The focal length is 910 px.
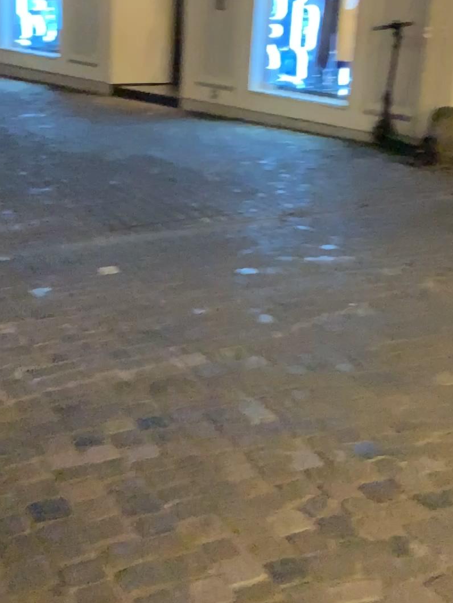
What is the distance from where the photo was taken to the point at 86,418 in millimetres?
2924

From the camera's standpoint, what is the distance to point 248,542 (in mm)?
2363

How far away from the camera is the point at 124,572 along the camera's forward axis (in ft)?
7.30

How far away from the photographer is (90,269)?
440cm

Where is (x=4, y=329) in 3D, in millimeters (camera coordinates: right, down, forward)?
(-857, 105, 3603)

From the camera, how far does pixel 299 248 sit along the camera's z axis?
494 cm

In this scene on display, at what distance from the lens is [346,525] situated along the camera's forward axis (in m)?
2.45

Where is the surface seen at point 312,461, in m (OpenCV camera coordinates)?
(0.26, 0.48, 2.76)

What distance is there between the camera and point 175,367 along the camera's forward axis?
11.0 ft

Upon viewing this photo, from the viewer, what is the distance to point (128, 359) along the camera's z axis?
3396 millimetres

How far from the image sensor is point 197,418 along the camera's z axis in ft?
9.78

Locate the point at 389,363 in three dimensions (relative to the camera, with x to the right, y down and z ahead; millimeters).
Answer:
(627, 239, 3498)
